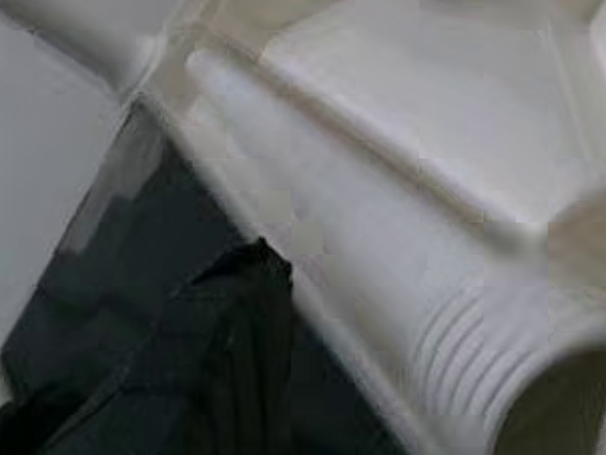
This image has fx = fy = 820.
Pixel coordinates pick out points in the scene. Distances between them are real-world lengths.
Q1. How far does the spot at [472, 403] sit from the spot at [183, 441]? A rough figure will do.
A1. approx. 0.09 m

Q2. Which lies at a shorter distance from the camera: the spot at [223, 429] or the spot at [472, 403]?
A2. the spot at [223, 429]

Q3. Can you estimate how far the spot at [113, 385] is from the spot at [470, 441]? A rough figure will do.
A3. approx. 0.09 m

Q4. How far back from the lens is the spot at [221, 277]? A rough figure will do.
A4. approx. 0.09 m

